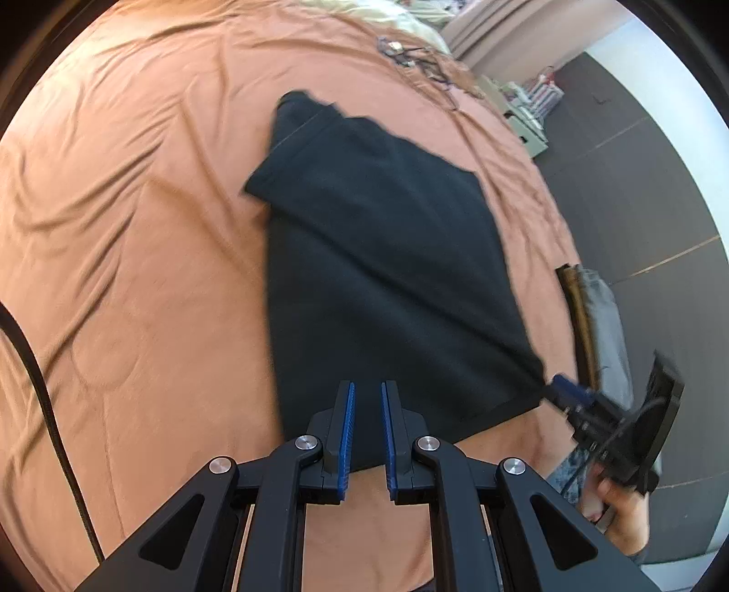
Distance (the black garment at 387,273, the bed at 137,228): 19.2 centimeters.
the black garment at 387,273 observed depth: 20.2 centimeters.
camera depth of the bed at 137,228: 14.5 centimeters.
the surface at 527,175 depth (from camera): 53.0 centimeters.
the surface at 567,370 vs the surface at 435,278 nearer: The surface at 435,278.
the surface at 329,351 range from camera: 17.6 centimeters.
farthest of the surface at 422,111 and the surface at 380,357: The surface at 422,111.
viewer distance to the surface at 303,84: 28.1 centimeters.
